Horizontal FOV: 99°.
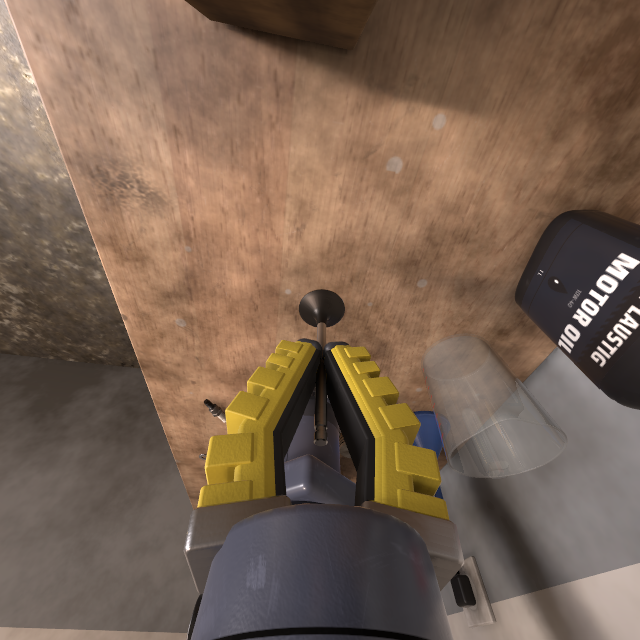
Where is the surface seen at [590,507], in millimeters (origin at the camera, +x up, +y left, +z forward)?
(-228, -329, 331)

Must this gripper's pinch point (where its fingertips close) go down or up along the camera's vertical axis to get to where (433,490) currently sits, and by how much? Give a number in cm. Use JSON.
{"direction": "down", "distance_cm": 2.1}

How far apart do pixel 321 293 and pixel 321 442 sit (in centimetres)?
8.3

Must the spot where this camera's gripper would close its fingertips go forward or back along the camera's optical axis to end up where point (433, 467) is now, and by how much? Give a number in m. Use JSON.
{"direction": "back", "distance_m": 0.044}

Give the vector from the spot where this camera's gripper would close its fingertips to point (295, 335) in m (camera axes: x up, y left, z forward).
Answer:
(0.004, 0.036, 0.269)

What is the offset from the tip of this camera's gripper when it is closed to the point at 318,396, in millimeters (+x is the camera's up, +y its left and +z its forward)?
(-5, 1, -9)

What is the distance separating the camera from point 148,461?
133.3 cm

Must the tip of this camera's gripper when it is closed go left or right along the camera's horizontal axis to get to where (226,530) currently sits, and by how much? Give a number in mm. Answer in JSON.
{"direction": "left", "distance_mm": 20}

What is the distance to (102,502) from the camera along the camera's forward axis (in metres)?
1.18

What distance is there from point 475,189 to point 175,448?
702 millimetres

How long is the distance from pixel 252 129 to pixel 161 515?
151.5 centimetres

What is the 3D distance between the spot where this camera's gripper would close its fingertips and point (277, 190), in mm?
221

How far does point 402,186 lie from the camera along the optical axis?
0.27m

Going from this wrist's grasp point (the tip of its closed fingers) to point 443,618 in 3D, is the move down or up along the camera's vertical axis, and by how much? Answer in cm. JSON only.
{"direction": "down", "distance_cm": 2.6}

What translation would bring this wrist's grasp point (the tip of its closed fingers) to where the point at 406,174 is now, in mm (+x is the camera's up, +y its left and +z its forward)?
(166, -82, 141)

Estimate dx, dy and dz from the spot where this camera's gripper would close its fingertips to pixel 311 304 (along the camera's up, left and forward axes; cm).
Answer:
(3.5, 0.6, 3.9)

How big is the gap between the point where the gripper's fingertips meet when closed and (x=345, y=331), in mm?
265

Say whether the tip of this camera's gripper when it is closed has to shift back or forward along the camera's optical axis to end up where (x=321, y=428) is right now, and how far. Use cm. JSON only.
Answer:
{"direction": "back", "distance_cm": 2.0}

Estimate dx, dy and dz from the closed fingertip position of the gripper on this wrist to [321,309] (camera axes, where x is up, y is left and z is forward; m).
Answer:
(0.032, 0.000, 0.037)

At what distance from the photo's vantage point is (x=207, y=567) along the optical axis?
5.9 centimetres
